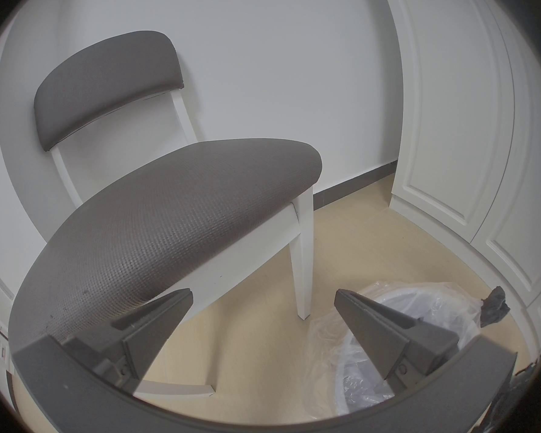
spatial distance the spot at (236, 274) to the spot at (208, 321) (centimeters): 42.6
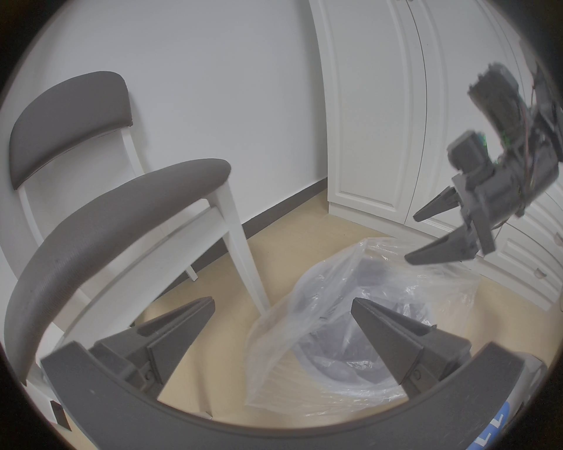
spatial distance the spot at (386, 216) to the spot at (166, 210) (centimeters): 74.0
